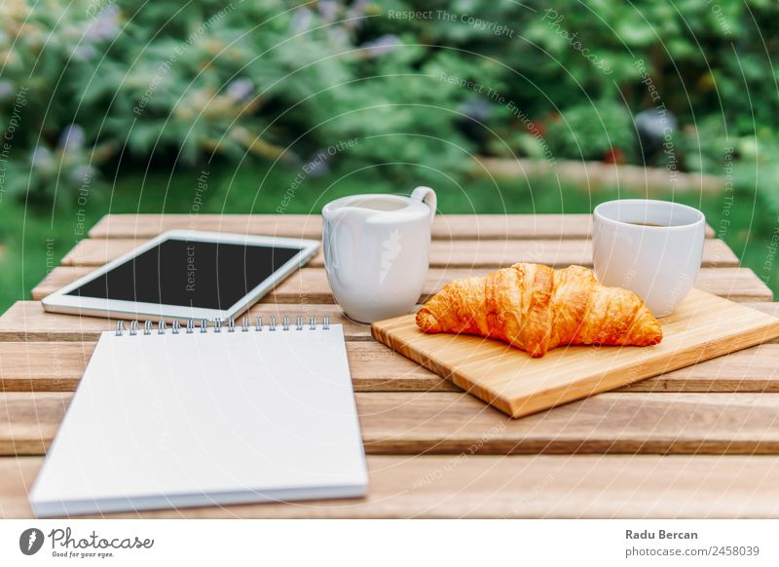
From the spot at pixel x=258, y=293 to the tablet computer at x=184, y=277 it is 5.7 cm.
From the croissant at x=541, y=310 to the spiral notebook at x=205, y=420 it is 20.2 cm.
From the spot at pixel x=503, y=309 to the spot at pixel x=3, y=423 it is 28.5 cm.
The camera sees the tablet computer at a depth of 85.3 cm.
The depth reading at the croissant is 72.4 cm.
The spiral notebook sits 66.2 cm from the camera.
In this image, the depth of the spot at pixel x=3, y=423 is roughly 67.6 cm.
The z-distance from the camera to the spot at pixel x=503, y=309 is 72.8 cm.
